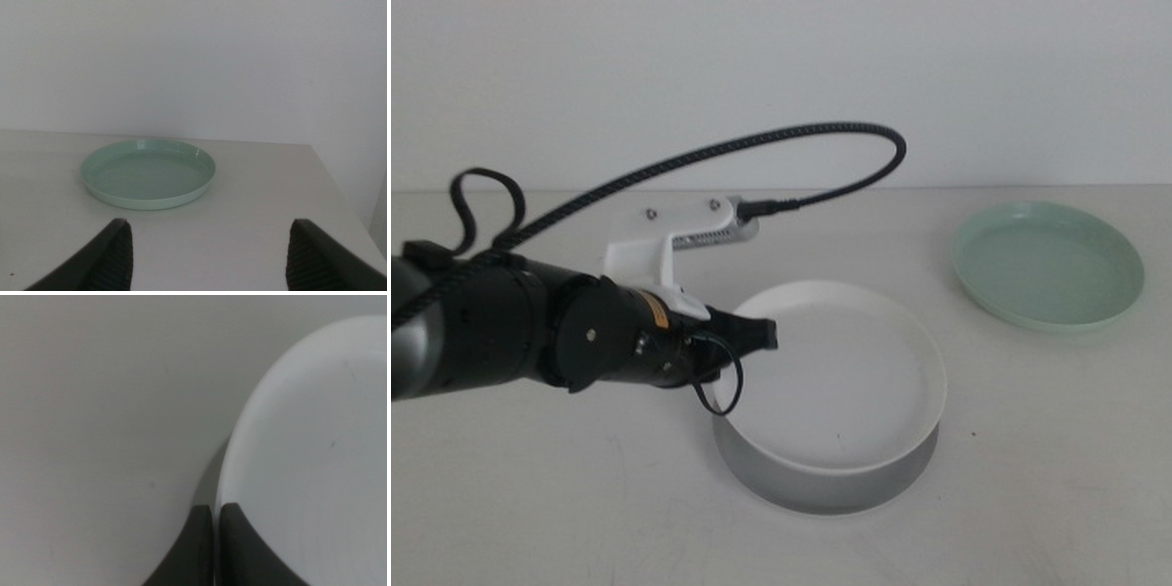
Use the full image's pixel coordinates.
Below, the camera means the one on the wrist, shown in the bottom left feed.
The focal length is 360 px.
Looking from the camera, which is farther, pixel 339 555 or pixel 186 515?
pixel 186 515

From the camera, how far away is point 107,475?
180 millimetres

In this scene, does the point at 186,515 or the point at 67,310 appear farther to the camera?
the point at 67,310

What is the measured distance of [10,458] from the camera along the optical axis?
0.566 ft

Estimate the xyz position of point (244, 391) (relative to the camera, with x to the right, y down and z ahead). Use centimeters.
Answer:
(3.0, -2.9, 21.2)

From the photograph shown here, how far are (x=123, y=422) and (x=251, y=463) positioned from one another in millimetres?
76

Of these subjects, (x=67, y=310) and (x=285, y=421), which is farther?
(x=67, y=310)

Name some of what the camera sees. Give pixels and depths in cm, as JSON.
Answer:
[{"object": "white bowl", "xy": [352, 457], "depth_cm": 15.4}]

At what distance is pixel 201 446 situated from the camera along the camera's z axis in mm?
194

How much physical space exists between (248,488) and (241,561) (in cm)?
6.3

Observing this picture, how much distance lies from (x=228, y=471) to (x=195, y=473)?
46 mm

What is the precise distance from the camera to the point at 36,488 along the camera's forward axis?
171 mm

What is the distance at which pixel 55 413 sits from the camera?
184 mm

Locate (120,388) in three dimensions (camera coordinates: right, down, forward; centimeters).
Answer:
(-3.9, -2.8, 19.5)

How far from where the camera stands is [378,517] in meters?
0.152

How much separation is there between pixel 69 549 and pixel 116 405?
74 mm

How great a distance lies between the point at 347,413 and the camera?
157 mm

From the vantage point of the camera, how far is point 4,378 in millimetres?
183
